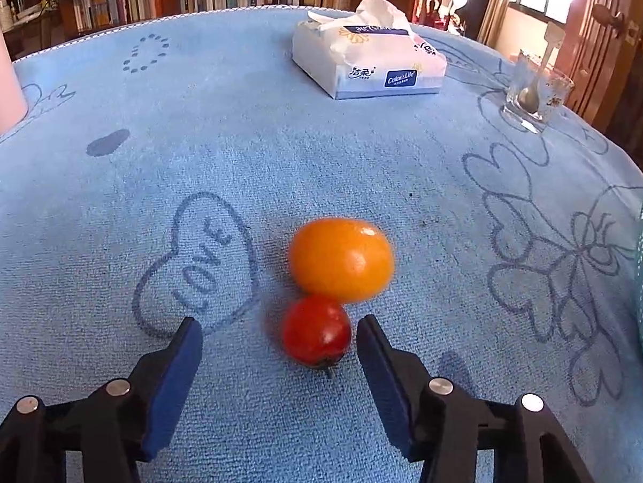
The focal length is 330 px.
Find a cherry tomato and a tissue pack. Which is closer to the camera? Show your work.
Cherry tomato: pixel (316, 325), depth ≈ 11.4 cm
Tissue pack: pixel (369, 52), depth ≈ 22.8 cm
Comparison: 11.4 < 22.8
Answer: cherry tomato
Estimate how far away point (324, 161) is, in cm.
19.6
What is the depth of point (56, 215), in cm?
16.1
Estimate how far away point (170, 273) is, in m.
0.145
